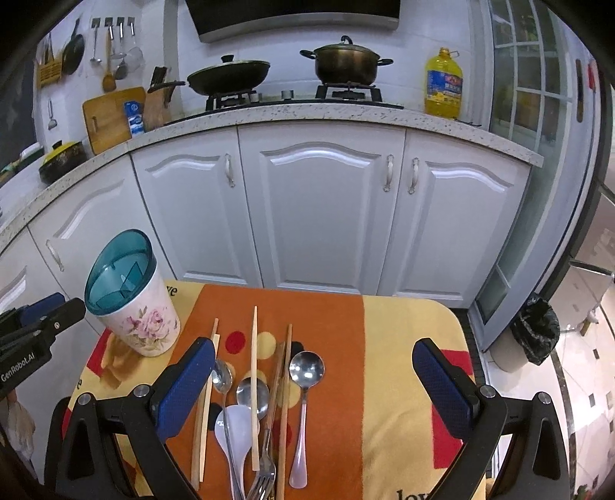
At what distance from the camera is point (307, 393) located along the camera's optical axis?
0.806 ft

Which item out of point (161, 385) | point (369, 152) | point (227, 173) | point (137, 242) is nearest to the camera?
point (161, 385)

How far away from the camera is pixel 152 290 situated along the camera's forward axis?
236 millimetres

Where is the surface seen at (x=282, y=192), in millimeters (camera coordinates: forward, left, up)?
(658, 79, 234)

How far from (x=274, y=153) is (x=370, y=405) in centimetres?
61.0

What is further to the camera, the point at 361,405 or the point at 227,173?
the point at 227,173

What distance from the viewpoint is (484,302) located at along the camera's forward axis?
2.658ft

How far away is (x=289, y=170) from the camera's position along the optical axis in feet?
1.99

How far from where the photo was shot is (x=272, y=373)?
26.6 centimetres

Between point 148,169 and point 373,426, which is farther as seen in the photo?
point 148,169

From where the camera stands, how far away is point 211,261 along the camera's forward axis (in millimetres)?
897

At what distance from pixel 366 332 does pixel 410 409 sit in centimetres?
12.0

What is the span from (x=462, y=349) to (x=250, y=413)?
0.28 m

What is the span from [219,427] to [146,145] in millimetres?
825

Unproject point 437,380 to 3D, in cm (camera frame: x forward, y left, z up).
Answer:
(7.8, -5.1, -4.3)

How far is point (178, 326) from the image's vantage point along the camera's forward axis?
310mm

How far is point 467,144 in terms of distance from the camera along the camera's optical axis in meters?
0.46
